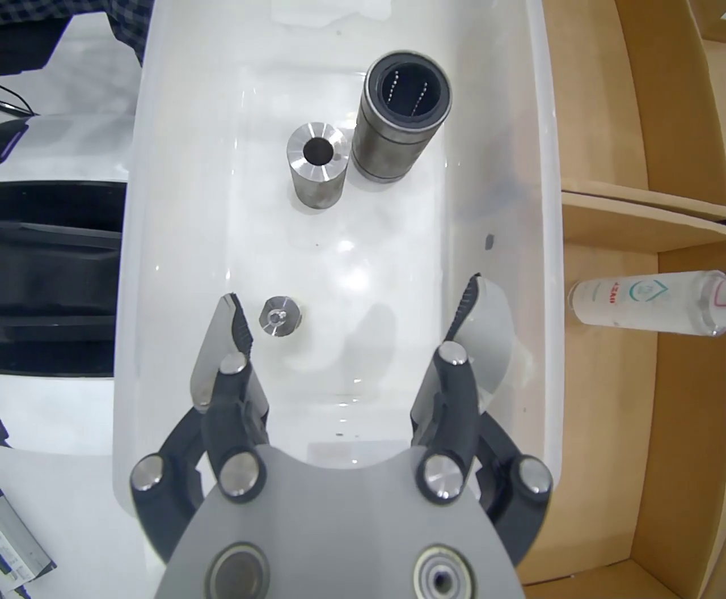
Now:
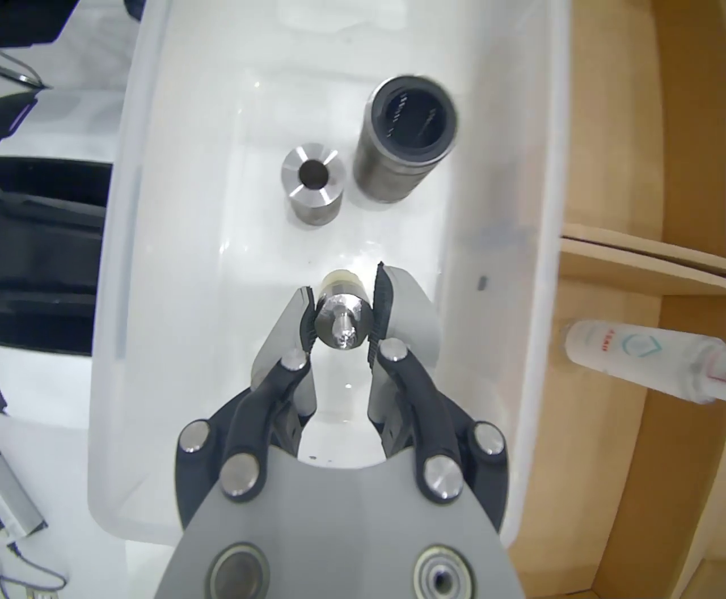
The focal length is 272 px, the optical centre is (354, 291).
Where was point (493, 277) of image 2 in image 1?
[499, 234]
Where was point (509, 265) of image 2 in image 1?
[514, 217]
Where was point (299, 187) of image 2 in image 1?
[306, 163]
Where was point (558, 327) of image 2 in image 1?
[564, 290]
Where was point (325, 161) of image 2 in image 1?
[329, 138]
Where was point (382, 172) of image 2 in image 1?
[382, 145]
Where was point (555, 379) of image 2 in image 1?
[567, 342]
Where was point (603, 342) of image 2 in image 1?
[610, 294]
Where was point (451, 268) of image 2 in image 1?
[454, 239]
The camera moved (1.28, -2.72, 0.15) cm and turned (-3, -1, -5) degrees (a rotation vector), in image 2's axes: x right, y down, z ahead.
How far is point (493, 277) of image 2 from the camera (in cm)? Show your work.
Match in image 1: (499, 234)
Lens distortion: small
With the camera's turn undone = (499, 234) rotated by (3, 1, 5) degrees = (512, 232)
Parallax in y = 232 − 277 = -45 px
Pixels from centre = 232 − 291 = -59 px
Depth = (focal length × move down − pixels from centre × move ahead) ÷ parallax = (272 × (-2.72) − (-59) × 0.15) ÷ (-45) = (-739.84 − (-8.85)) ÷ (-45) = -730.99 ÷ (-45) = 16.2 cm
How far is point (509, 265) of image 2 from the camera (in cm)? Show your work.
Match in image 1: (514, 217)
Lens distortion: small
With the camera's turn undone = (514, 217) rotated by (3, 1, 5) degrees = (530, 216)
Parallax in y = 216 − 265 = -49 px
Pixels from centre = 216 − 291 = -75 px
Depth = (focal length × move down − pixels from centre × move ahead) ÷ parallax = (272 × (-2.72) − (-75) × 0.15) ÷ (-49) = (-739.84 − (-11.25)) ÷ (-49) = -728.59 ÷ (-49) = 14.9 cm
